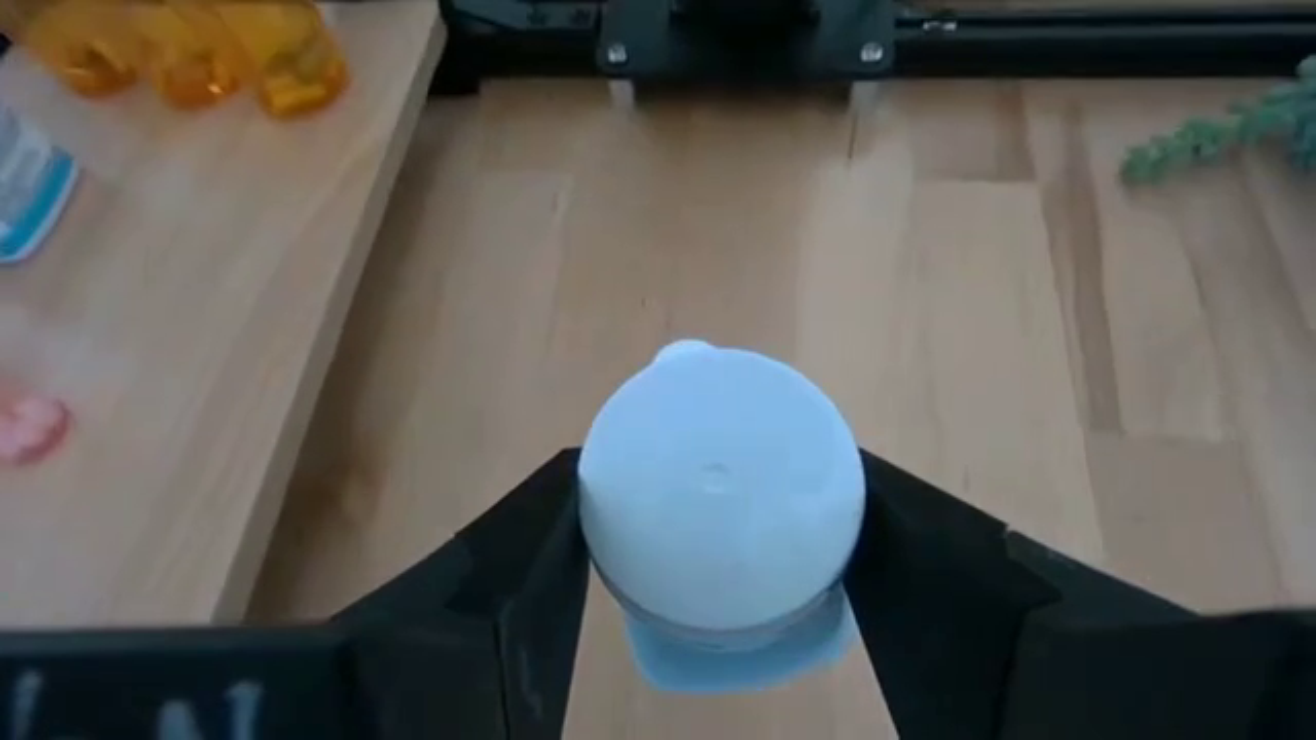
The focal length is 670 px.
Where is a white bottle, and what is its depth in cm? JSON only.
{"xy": [720, 455], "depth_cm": 8.7}
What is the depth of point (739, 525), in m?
0.084
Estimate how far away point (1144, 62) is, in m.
0.278
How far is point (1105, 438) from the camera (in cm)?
21.6
